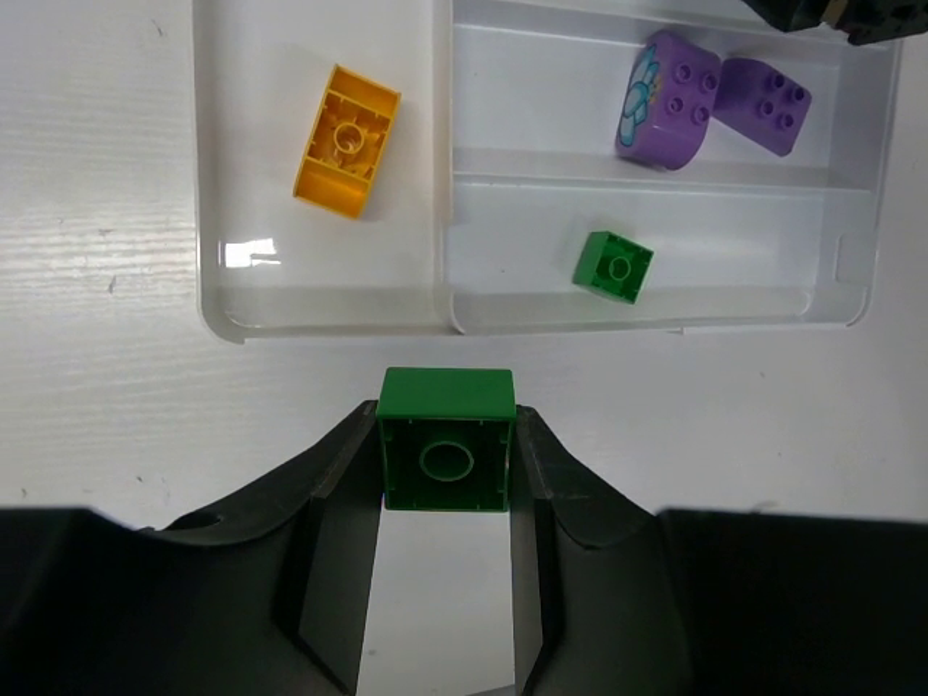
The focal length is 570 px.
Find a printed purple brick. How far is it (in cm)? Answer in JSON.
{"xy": [663, 100], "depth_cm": 28.5}
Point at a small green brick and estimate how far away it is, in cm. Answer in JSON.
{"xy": [612, 266], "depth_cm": 31.9}
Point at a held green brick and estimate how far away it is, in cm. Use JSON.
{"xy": [445, 418], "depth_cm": 12.8}
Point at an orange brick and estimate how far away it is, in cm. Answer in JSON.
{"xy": [347, 141], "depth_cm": 25.3}
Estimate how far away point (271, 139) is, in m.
0.278
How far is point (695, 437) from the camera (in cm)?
37.8
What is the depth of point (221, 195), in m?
0.275
